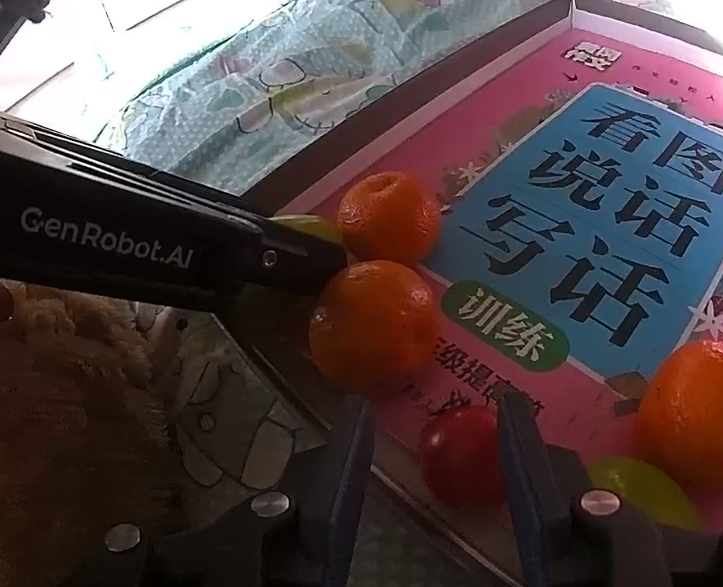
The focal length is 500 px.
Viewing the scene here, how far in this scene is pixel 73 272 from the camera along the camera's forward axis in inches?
2.77

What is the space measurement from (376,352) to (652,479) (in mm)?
84

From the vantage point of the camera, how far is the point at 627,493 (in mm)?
93

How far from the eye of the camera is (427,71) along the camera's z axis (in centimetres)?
23.5

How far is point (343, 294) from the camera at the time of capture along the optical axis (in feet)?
0.495

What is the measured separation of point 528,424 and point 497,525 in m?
0.051

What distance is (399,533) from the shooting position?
0.142m

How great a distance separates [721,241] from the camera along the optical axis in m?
0.163

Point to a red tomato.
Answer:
(461,455)

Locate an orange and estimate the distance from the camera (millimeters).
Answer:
(710, 416), 98 millimeters

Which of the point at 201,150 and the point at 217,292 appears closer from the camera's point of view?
the point at 217,292

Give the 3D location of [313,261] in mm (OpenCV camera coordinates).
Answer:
(-14, -9, 147)

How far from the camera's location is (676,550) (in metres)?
0.061

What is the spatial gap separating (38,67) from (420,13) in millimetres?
934

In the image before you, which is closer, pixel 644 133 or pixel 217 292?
pixel 217 292

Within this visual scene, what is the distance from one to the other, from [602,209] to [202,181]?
0.676ft

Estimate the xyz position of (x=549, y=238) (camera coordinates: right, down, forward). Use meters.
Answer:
(0.073, -0.022, 0.185)

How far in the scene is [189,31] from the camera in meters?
0.482

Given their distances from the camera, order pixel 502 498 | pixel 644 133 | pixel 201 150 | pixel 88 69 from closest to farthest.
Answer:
pixel 502 498
pixel 644 133
pixel 201 150
pixel 88 69
